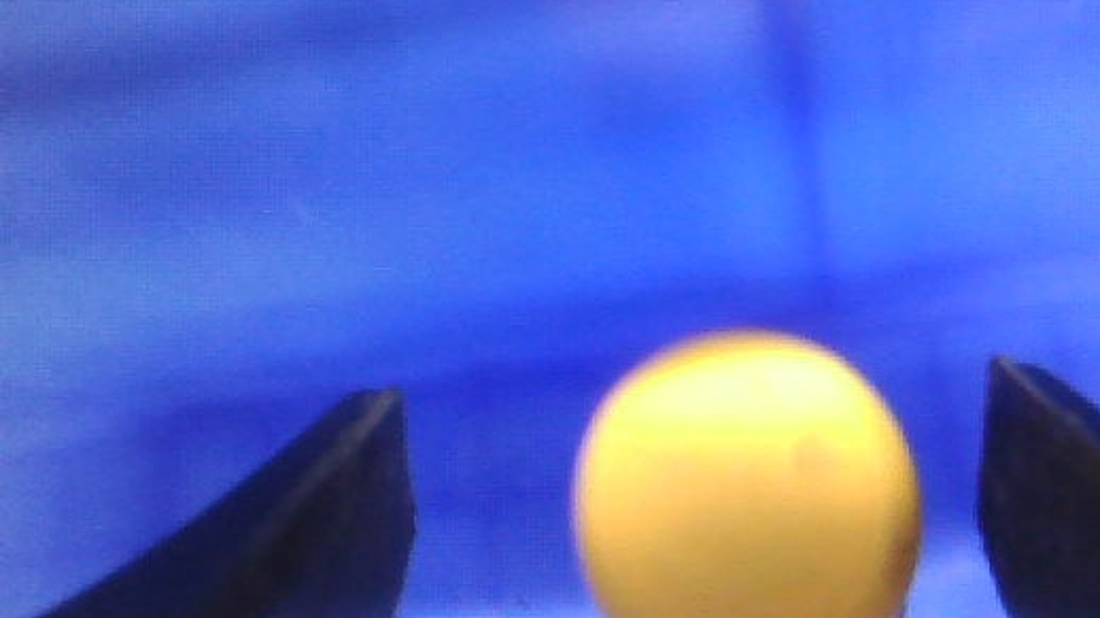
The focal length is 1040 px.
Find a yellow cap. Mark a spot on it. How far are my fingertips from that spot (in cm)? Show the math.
Where the fingertips would meet: at (694, 454), depth ≈ 11.7 cm
Yellow cap: at (748, 517), depth ≈ 10.9 cm
Forward = object depth - fingertip depth = 10.9 - 11.7 = -0.8 cm
Right of the fingertips ≈ 0.6 cm
Down from the fingertips ≈ 0.4 cm
Distance = √(forward² + right² + down²) = √((-0.8)² + 0.6² + 0.4²) = 1.1 cm
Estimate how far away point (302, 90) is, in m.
0.09
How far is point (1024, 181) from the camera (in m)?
0.13
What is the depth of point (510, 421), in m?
0.19
